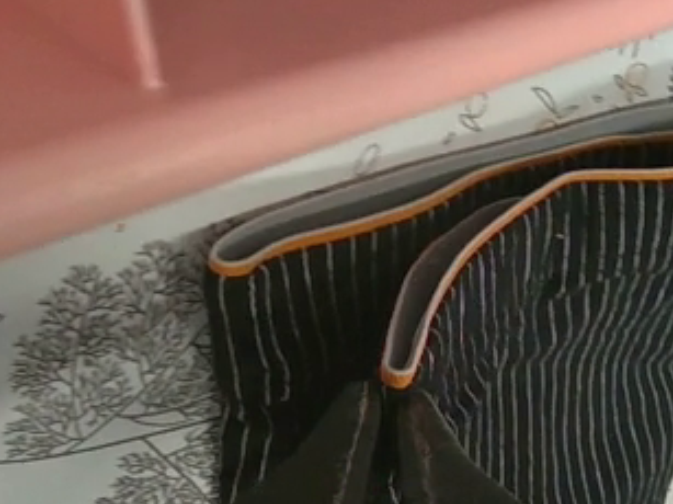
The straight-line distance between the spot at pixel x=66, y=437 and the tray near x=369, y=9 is 11.6 cm.
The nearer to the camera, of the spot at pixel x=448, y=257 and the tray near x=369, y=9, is the tray near x=369, y=9.
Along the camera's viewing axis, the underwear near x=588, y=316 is 22.2 cm out.
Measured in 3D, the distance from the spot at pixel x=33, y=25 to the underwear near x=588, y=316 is 18.0 cm.
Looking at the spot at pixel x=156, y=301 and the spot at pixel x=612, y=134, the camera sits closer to the spot at pixel x=156, y=301.
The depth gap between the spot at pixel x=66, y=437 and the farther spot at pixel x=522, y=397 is 6.7 cm.
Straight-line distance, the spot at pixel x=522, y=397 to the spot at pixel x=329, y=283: 8.8 cm.
